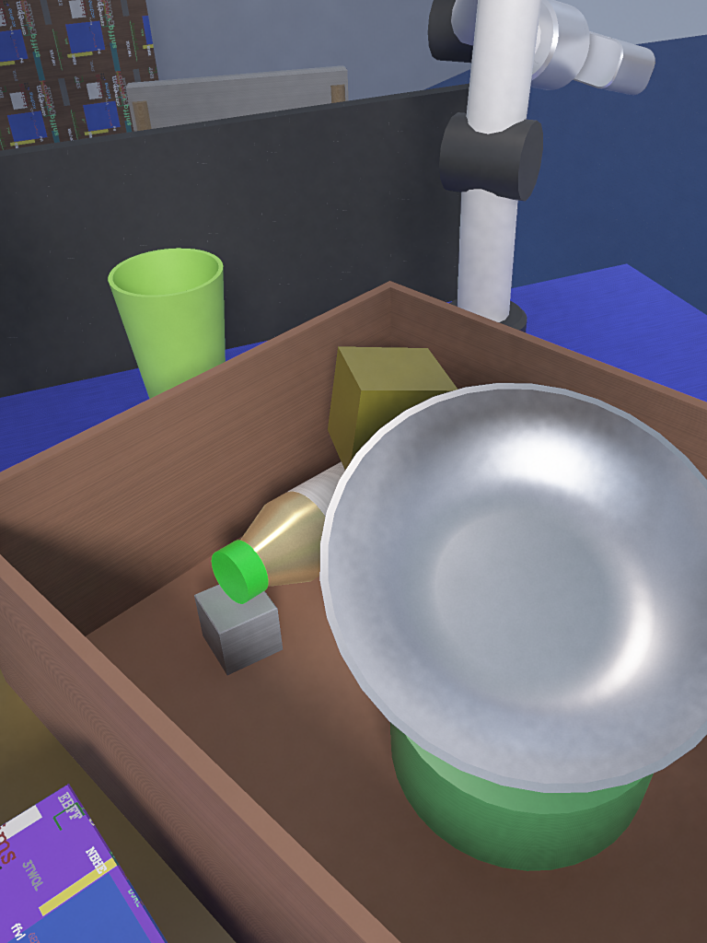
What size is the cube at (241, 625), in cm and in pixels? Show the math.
Actual span: about 3.8 cm
Opposite edges: (227, 595), (258, 661)
Span in pixels = sqrt((258 - 227)^2 + (661 - 595)^2) = 73 px
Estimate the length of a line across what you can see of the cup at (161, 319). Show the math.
Actual span: about 7.0 cm
Opposite edges: (126, 332), (222, 299)
Span in pixels = sqrt((222 - 126)^2 + (332 - 299)^2) = 102 px
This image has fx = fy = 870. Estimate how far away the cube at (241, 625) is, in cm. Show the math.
Distance from the camera = focal length * actual span / span in pixels = 870 * 3.8 / 73 = 45.3 cm
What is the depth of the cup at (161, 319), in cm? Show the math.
Distance from the camera = focal length * actual span / span in pixels = 870 * 7.0 / 102 = 59.7 cm
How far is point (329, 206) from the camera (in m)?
0.988
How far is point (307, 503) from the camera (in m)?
0.455
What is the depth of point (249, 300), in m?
1.019
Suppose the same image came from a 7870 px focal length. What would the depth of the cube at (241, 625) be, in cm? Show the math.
Distance from the camera = focal length * actual span / span in pixels = 7870 * 3.8 / 73 = 409.7 cm
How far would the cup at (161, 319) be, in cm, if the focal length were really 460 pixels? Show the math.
Distance from the camera = focal length * actual span / span in pixels = 460 * 7.0 / 102 = 31.6 cm
